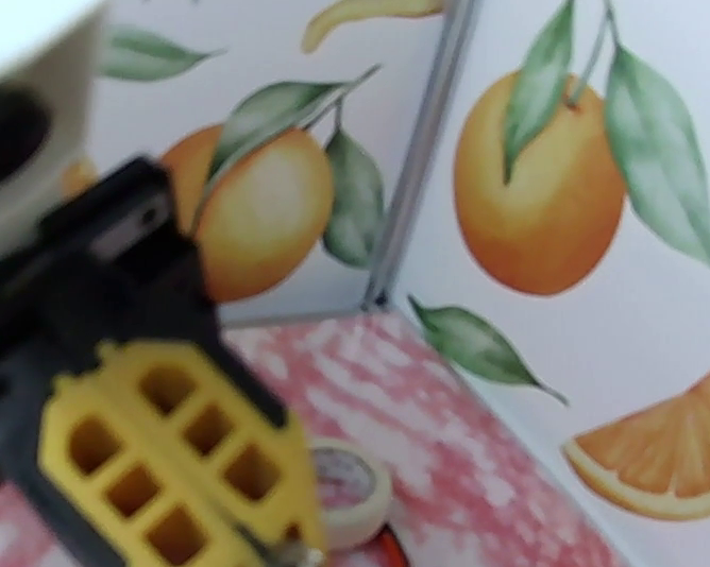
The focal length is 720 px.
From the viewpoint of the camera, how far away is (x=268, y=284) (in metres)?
0.977

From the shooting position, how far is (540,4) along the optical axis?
0.785m

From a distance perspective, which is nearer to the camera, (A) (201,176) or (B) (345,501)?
(B) (345,501)

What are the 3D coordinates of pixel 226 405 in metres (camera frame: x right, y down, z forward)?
(-0.025, 0.023, 0.136)

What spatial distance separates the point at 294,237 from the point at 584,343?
0.406 m

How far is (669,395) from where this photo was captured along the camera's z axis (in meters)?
0.680

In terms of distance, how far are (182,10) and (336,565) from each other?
58.2 centimetres

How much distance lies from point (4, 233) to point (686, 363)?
0.671 meters

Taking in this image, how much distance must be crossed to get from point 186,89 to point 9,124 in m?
0.715

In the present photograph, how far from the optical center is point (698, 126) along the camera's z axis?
0.633m

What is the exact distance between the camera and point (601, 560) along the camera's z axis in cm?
68.1

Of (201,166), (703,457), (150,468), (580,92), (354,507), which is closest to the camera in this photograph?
(150,468)

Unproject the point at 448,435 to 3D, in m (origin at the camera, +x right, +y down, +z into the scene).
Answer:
(0.108, 0.172, 0.799)

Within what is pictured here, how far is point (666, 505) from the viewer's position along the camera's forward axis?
0.676 meters

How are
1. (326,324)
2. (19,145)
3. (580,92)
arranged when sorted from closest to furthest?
(19,145), (580,92), (326,324)

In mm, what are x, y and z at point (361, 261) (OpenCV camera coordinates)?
(10, -32, 1045)

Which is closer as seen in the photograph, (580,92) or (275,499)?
(275,499)

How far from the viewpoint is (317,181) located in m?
0.926

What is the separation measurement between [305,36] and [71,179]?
316 mm

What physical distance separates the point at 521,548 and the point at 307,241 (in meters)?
0.500

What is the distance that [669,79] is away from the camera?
2.151ft

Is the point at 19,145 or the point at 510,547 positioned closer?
the point at 19,145

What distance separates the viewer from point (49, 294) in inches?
5.34
